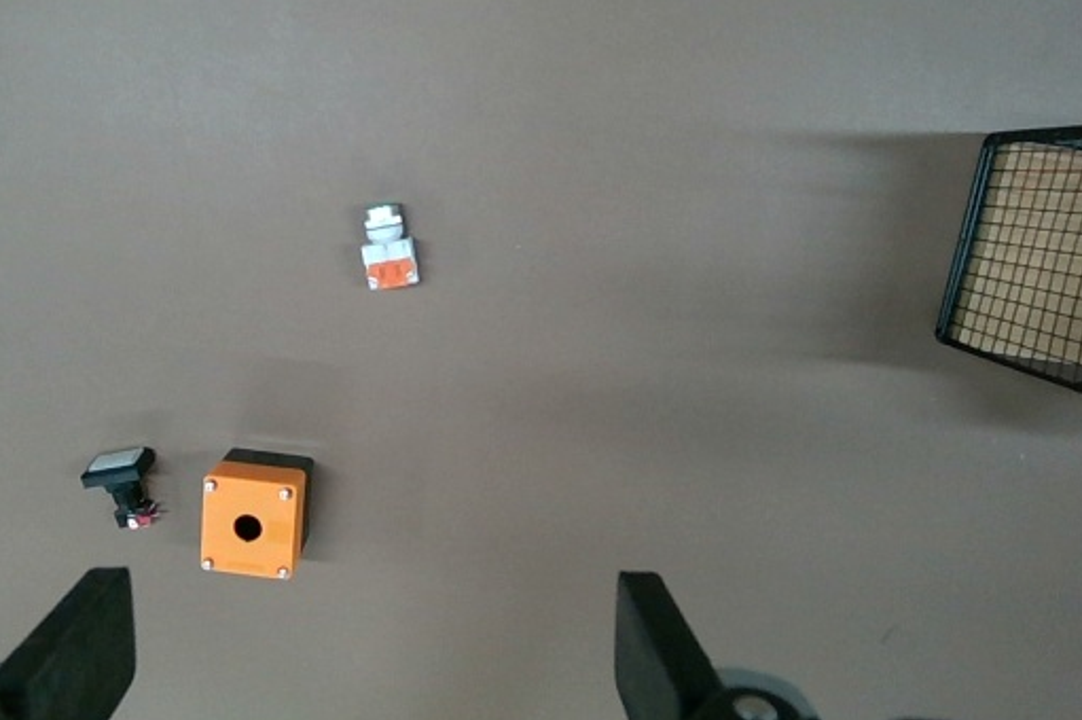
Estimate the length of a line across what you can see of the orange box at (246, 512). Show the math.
Actual span ≈ 8.0 cm
Edges: (203, 508), (308, 519)
Span in the image = sqrt((308 - 203)^2 + (519 - 508)^2) = 106 px
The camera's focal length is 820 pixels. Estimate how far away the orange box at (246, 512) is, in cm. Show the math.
Distance = focal length * actual span / span in the image = 820 * 8.0 / 106 = 61.9 cm
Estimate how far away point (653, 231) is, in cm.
62.3
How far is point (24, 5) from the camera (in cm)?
62.8
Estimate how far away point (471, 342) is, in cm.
64.8
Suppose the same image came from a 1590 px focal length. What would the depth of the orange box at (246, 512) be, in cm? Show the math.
Distance = focal length * actual span / span in the image = 1590 * 8.0 / 106 = 120.0 cm
